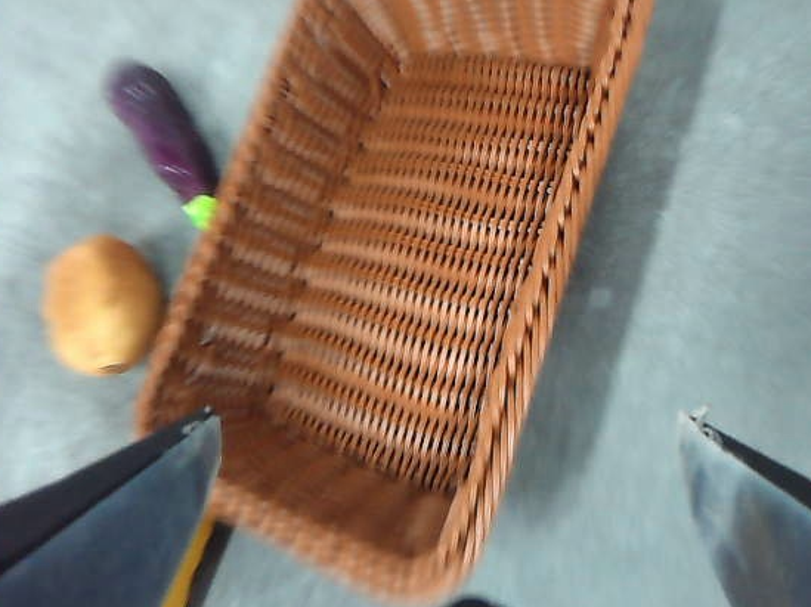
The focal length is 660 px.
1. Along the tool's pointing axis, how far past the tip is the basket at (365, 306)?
Looks like 8.4 in.
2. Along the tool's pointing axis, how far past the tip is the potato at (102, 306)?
Looks like 9.0 in.
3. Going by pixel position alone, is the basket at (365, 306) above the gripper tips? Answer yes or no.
Yes.
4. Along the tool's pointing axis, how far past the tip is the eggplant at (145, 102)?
Looks like 12.7 in.
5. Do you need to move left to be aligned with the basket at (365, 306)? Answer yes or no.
yes
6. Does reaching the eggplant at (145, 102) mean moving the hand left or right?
Left!
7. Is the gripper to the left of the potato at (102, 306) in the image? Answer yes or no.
no
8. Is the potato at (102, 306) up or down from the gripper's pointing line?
In the tool frame, pointing straight at the potato at (102, 306) requires the gripper to move down.
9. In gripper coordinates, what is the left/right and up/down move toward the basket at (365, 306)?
Move 2.0 in to the left and 2.3 in down.
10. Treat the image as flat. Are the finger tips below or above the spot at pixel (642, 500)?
In the image, the finger tips are above the spot at pixel (642, 500).
